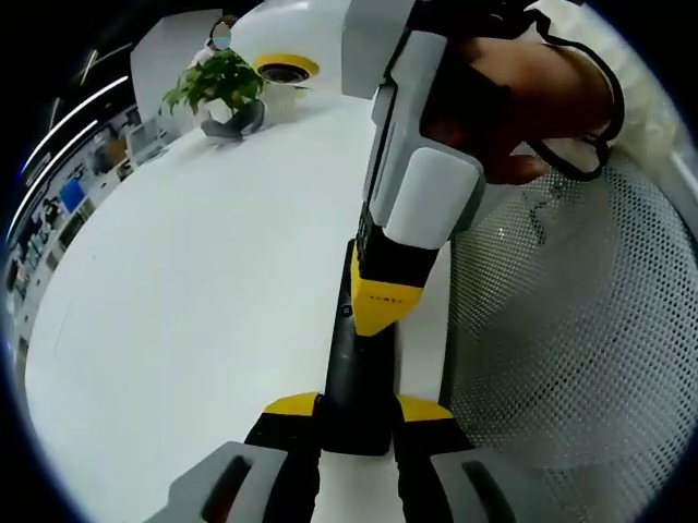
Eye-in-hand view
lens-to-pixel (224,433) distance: 106 mm.
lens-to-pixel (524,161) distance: 79 mm.
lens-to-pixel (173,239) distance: 216 mm.
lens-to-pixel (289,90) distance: 421 mm.
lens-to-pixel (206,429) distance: 105 mm.
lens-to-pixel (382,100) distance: 89 mm.
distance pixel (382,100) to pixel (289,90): 549 mm.
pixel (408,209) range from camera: 65 mm.
